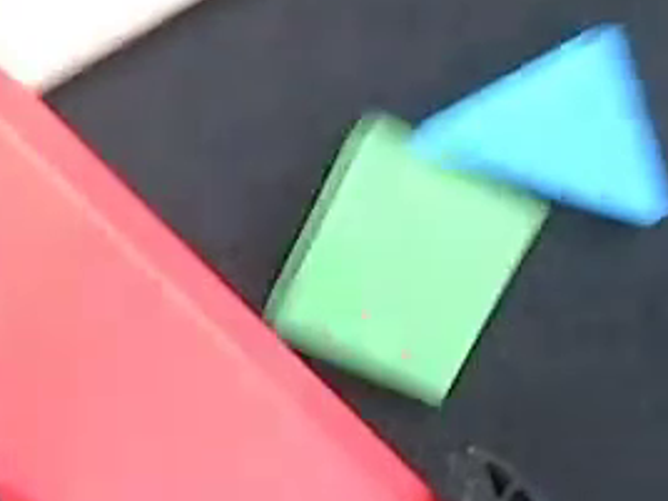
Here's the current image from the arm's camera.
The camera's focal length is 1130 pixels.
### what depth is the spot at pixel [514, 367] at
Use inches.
Depth: 8.7 in.

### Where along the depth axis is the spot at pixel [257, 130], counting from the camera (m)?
Close to 0.196 m.

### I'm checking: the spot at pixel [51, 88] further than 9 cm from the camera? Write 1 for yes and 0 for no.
1

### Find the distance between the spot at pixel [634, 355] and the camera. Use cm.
I'd say 22.6 cm.

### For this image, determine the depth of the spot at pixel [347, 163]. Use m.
Roughly 0.196 m.

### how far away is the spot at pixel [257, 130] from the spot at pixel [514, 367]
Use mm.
approx 68 mm

